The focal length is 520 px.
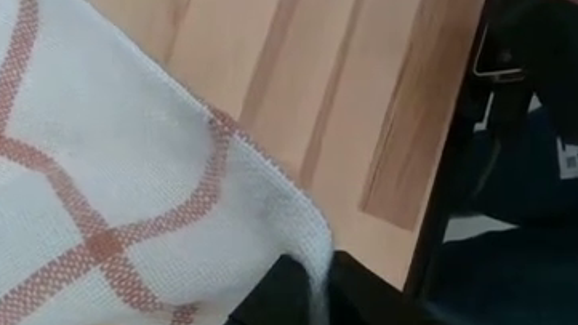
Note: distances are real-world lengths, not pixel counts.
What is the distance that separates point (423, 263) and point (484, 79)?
0.126 meters

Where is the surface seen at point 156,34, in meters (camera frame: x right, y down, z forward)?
(-0.068, -0.065, 0.266)

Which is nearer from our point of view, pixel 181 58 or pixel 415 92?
pixel 181 58

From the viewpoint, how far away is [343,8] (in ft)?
1.038

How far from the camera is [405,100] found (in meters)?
0.339

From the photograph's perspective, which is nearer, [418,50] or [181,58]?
[181,58]

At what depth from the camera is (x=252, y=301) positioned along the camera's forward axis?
0.079 metres

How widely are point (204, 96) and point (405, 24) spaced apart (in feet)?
0.473

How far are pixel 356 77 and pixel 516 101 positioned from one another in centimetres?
10.1

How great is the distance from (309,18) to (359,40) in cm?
3.6

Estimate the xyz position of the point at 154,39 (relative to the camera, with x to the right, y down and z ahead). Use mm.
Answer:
(-69, -63, 266)

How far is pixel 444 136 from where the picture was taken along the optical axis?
0.352 m

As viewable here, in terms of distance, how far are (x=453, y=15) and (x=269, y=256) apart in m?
0.295

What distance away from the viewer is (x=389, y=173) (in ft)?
1.107

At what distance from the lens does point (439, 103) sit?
0.352 m

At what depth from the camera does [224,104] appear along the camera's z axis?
11.18 inches

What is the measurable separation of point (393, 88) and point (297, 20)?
7.8 centimetres

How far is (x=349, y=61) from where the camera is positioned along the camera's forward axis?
319mm

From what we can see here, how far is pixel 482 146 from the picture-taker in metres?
0.343

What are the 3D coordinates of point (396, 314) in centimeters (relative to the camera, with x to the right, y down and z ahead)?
(1.6, 2.2, 7.6)
